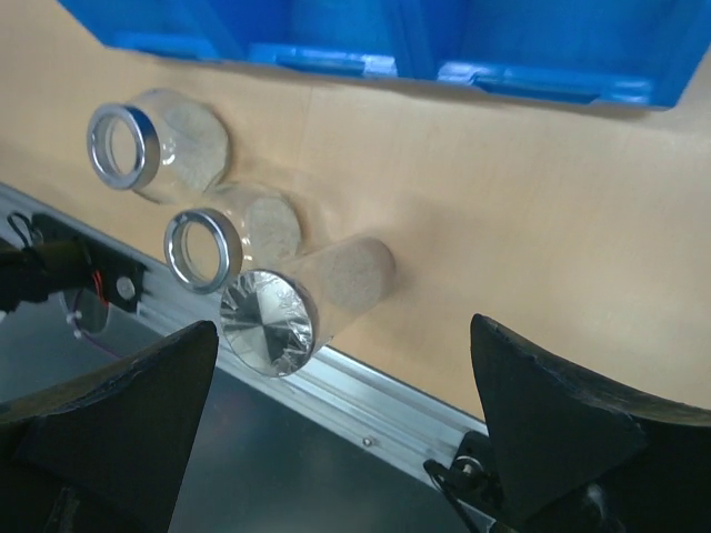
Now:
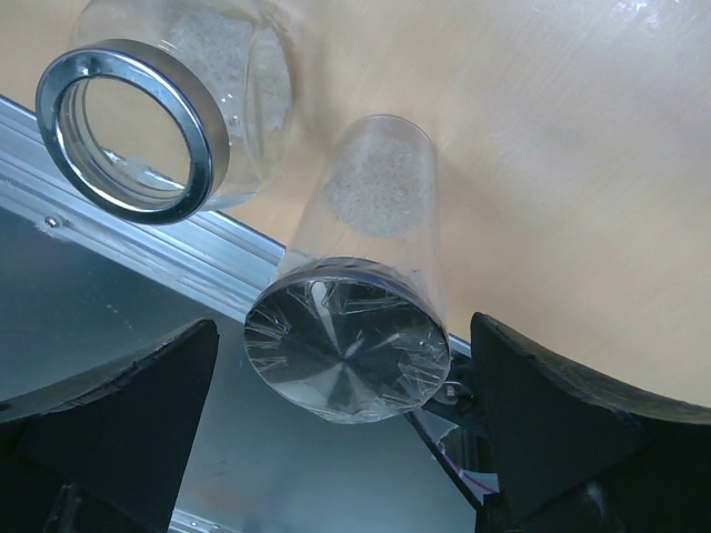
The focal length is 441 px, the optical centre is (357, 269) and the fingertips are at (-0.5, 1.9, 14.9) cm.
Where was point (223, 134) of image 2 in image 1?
[239, 249]
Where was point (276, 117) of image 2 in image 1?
[281, 242]
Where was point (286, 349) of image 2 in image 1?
[237, 322]
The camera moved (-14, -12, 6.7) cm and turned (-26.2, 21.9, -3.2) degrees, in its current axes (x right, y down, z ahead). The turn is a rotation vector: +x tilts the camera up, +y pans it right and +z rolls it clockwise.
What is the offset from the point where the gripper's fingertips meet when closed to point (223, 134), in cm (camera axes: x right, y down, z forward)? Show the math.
Same point in image 1: (239, 249)
Lens distortion: small
Without the rotation = (239, 249) rotated by (26.2, -21.9, 3.2) degrees = (-10, -25)
Disparity in x = -10 - 223 = -233 px
Pixels from centre = -10 - 357 = -367 px
Depth = (focal length * move right - pixels from centre * move ahead) / disparity = (441 * (-14) - (-367) * 6.7) / (-233) = (-6174 - (-2458.9)) / (-233) = -3715.1 / (-233) = 15.9 cm
Right of the camera = (x - centre x) * depth / focal length = (223 - 357) * 15.9 / 441 = -4.8 cm
Down from the camera = (y - centre y) * depth / focal length = (134 - 269) * 15.9 / 441 = -4.9 cm
Offset = (right, down, depth) - fingertips = (-4.8, -4.9, 15.9) - (-0.5, 1.9, 14.9) = (-4.3, -6.8, 1.0) cm
Between the fingers? no
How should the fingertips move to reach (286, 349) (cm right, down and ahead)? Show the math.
Same point in image 1: (237, 322)
Lens distortion: small
Without the rotation = (237, 322) rotated by (26.2, -21.9, 3.2) degrees = (7, 85)
Disparity in x = 7 - 286 = -279 px
Pixels from centre = 7 - 357 = -350 px
Depth = (focal length * move right - pixels from centre * move ahead) / disparity = (441 * (-14) - (-350) * 6.7) / (-279) = (-6174 - (-2345)) / (-279) = -3829 / (-279) = 13.7 cm
Right of the camera = (x - centre x) * depth / focal length = (286 - 357) * 13.7 / 441 = -2.2 cm
Down from the camera = (y - centre y) * depth / focal length = (349 - 269) * 13.7 / 441 = 2.5 cm
Offset = (right, down, depth) - fingertips = (-2.2, 2.5, 13.7) - (-0.5, 1.9, 14.9) = (-1.7, 0.6, -1.2) cm
Between the fingers? yes
